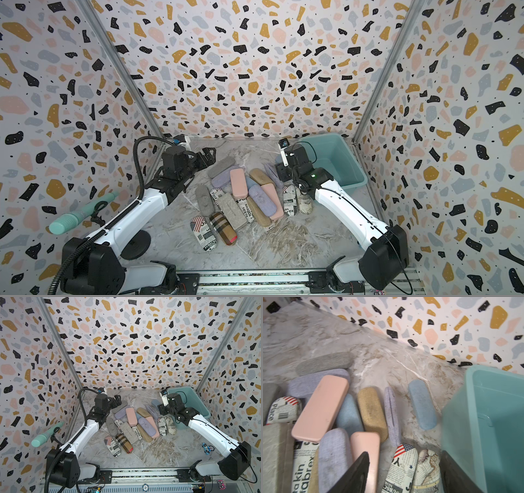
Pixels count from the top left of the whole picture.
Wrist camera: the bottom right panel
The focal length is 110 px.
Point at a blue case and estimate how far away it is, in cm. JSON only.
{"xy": [421, 405], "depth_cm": 33.1}
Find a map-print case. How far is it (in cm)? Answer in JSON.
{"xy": [426, 466], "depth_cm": 26.8}
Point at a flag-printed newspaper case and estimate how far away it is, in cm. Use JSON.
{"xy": [402, 468], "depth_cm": 26.1}
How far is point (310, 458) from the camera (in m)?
0.25
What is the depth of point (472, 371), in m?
0.23
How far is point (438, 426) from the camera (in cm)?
34.8
